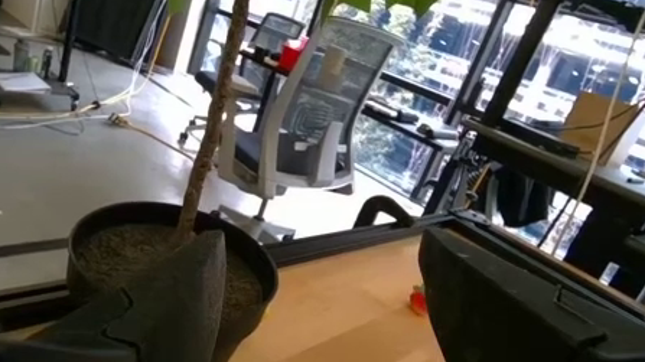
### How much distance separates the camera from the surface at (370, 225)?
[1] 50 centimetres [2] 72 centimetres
[2]

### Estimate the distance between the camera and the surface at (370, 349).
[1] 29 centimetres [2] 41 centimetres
[2]

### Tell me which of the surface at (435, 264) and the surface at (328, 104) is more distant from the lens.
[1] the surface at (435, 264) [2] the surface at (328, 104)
[2]

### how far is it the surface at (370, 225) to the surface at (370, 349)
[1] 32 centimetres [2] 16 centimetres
[1]

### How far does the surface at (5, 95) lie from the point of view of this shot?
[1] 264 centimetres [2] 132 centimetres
[1]

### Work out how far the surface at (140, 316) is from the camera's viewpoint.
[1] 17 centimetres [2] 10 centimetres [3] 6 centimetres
[3]

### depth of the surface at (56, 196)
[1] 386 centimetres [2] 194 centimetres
[2]

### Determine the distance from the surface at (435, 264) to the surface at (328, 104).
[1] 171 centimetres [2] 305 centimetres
[1]

